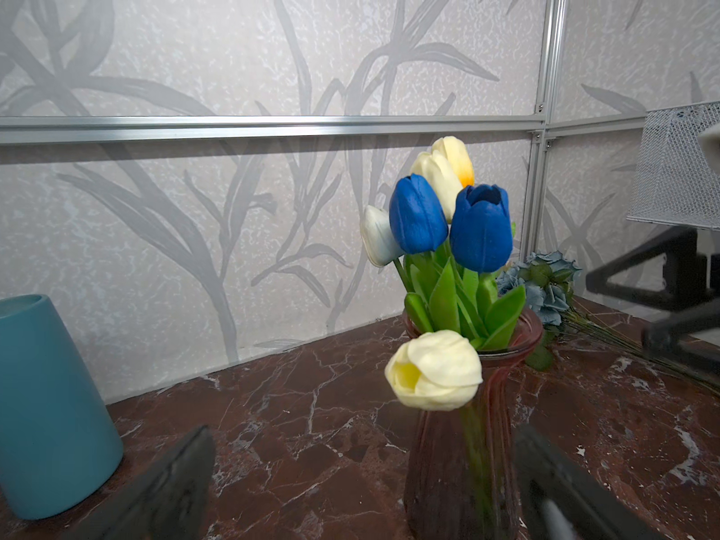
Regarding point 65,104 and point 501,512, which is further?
point 65,104

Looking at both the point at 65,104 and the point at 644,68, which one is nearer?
the point at 65,104

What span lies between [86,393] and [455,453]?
0.403 m

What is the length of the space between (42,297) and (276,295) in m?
0.335

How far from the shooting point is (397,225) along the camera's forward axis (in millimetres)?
179

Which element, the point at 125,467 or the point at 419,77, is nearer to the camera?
the point at 125,467

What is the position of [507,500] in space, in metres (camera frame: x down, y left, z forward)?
(0.177, -0.121, 0.248)

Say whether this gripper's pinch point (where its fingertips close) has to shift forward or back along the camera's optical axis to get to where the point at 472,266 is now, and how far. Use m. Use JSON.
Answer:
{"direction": "forward", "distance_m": 0.077}

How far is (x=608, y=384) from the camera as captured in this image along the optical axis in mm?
461

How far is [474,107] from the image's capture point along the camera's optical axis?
708 millimetres

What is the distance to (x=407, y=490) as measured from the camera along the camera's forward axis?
0.924 ft

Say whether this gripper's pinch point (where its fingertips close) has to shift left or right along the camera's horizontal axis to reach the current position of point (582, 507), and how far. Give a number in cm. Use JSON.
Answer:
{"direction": "right", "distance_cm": 4.7}

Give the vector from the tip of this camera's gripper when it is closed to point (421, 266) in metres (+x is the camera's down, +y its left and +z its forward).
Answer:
(-0.052, -0.039, 0.097)

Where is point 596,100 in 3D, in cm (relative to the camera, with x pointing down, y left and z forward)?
(-35.9, -53.5, 67.9)

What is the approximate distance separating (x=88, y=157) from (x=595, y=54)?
3.247ft

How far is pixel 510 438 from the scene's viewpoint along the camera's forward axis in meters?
0.246

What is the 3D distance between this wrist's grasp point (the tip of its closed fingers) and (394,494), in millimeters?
300

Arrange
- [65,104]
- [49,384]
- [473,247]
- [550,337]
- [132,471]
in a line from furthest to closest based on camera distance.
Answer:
1. [550,337]
2. [65,104]
3. [132,471]
4. [49,384]
5. [473,247]

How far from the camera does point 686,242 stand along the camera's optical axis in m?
0.234

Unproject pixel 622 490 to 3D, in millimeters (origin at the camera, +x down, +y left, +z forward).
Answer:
(220, -280, 321)

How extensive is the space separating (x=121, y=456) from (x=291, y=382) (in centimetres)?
23.0

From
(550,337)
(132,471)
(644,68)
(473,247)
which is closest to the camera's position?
(473,247)

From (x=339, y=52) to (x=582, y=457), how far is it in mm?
681

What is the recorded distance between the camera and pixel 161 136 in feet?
1.444

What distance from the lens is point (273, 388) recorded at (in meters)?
0.499

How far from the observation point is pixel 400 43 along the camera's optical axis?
59.6cm

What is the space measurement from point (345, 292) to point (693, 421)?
0.566 meters
